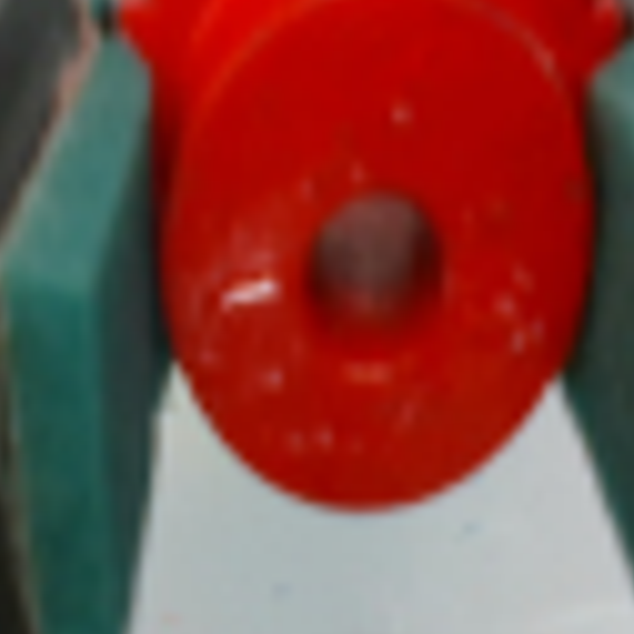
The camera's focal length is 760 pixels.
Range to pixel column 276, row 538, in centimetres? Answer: around 29.7 cm
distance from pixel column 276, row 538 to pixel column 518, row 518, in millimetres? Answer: around 102 mm
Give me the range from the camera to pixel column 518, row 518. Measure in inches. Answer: around 12.1 in
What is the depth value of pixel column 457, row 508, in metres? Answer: around 0.302 m
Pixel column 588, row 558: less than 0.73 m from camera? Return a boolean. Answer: true
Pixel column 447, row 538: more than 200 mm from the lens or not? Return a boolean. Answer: true
